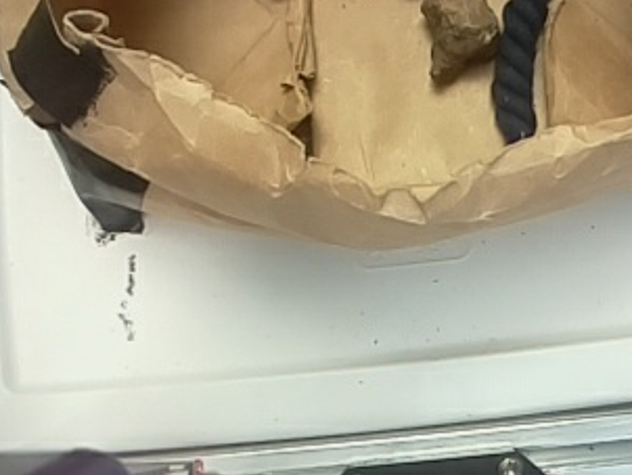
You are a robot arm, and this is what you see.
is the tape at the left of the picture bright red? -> no, the tape on the left is black.
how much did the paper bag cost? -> i can't tell what the bag cost from a photo.
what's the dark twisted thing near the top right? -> it looks like a piece of thick, dark navy rope.
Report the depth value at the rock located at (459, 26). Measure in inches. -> The depth is 10.4 in.
